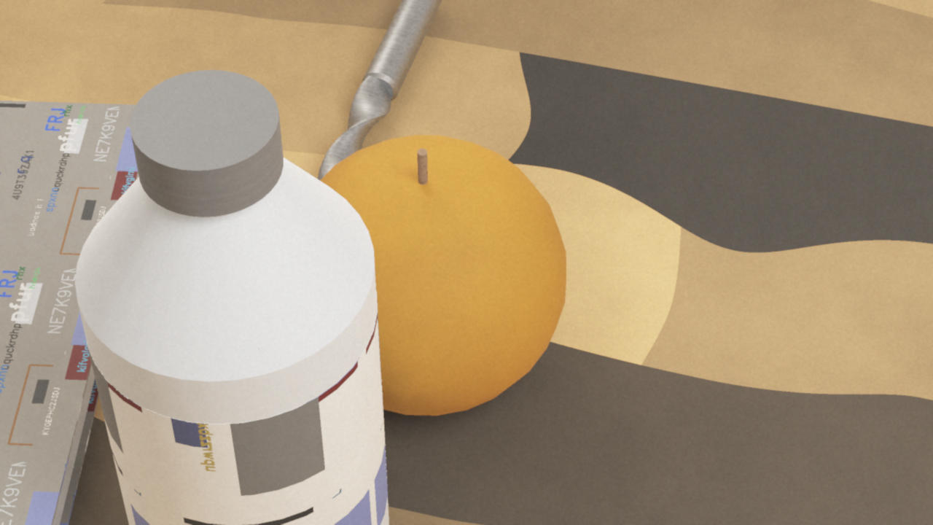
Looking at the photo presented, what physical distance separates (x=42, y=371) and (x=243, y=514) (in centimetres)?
10.4

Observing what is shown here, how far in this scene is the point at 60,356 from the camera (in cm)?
49.9

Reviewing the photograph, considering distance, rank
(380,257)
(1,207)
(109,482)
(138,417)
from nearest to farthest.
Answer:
(138,417) < (380,257) < (109,482) < (1,207)

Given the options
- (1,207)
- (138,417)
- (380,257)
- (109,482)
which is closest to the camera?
(138,417)

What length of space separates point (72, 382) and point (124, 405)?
0.096m

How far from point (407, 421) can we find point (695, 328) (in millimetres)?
87

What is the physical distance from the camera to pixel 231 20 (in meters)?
0.618

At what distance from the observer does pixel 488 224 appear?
0.462m

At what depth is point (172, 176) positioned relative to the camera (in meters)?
0.366

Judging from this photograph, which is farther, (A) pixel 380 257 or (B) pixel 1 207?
(B) pixel 1 207

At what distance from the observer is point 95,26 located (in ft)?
2.020

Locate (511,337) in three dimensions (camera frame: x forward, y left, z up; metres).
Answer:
(0.466, -0.011, -0.019)

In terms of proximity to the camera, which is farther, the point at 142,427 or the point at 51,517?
the point at 51,517

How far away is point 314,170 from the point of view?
56.9 cm

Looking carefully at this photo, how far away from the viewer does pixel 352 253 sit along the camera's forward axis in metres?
0.399

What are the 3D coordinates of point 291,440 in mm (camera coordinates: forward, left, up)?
(403, 38, -39)

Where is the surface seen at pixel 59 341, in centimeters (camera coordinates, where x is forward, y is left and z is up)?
(50.3, 11.1, -2.1)

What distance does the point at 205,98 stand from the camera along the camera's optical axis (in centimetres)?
37.8

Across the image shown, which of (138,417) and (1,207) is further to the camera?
(1,207)

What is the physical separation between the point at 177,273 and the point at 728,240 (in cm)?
21.7

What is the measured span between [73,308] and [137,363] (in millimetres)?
131

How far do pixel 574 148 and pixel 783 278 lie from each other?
0.080 metres

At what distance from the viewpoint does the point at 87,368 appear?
49.6 cm
